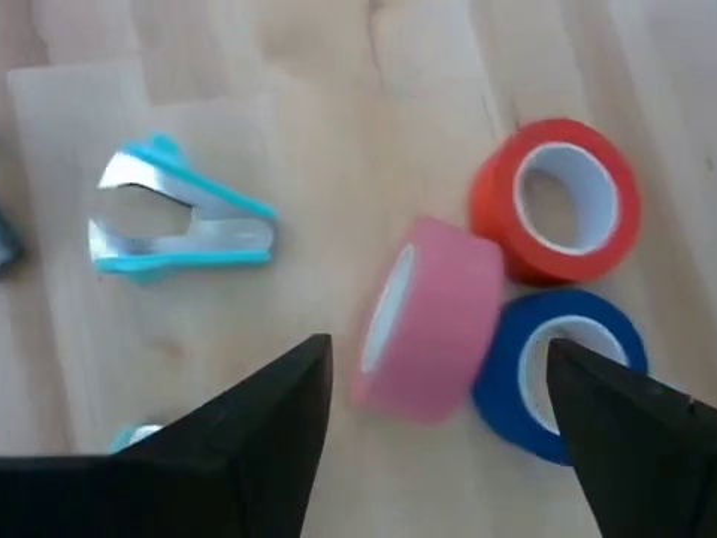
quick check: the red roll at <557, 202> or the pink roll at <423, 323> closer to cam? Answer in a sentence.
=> Depth-wise, of the red roll at <557, 202> and the pink roll at <423, 323>, the nearer is the pink roll.
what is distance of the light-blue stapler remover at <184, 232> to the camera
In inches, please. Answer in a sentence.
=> The light-blue stapler remover at <184, 232> lies at roughly 7 inches from the camera.
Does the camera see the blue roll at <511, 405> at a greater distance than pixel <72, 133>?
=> no
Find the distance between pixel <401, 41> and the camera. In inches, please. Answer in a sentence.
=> From the lens, pixel <401, 41> is about 8 inches away.
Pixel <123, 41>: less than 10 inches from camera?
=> yes
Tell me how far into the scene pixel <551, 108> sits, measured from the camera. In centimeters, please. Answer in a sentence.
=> Pixel <551, 108> is at a depth of 21 centimeters.
